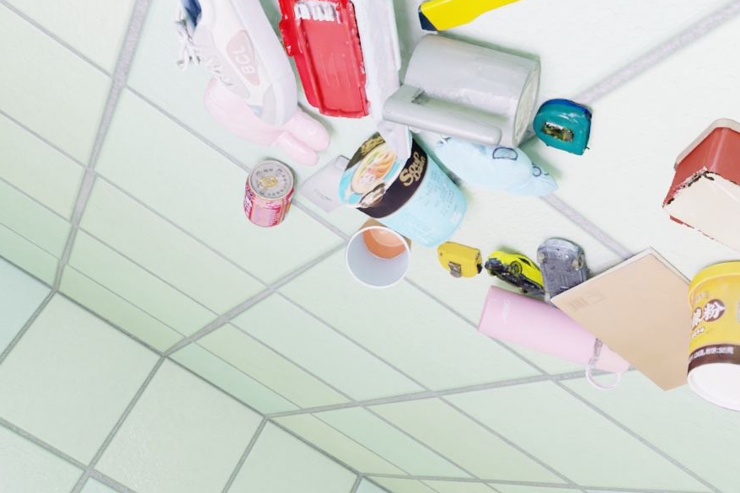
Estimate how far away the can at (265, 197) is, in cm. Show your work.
Edge pixels: (268, 159), (268, 227)
Real size across the line of sight: about 9.5 cm
Size in the image = 227 - 159 = 68 px
Focal length: about 770 px
Distance = focal length * real size / size in the image = 770 * 9.5 / 68 = 107.6 cm
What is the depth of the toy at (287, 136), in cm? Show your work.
Edge pixels: (205, 92), (328, 147)
Real size across the line of sight: about 16.1 cm
Size in the image = sqrt((328 - 205)^2 + (147 - 92)^2) = 135 px
Distance = focal length * real size / size in the image = 770 * 16.1 / 135 = 91.8 cm
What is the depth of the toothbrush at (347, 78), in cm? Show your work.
Edge pixels: (285, 53), (400, 53)
Real size across the line of sight: about 12.2 cm
Size in the image = 400 - 285 = 115 px
Distance = focal length * real size / size in the image = 770 * 12.2 / 115 = 81.7 cm
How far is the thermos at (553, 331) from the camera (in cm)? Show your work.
Edge pixels: (483, 304), (626, 371)
Real size across the line of sight: about 20.5 cm
Size in the image = sqrt((626 - 483)^2 + (371 - 304)^2) = 158 px
Distance = focal length * real size / size in the image = 770 * 20.5 / 158 = 99.9 cm
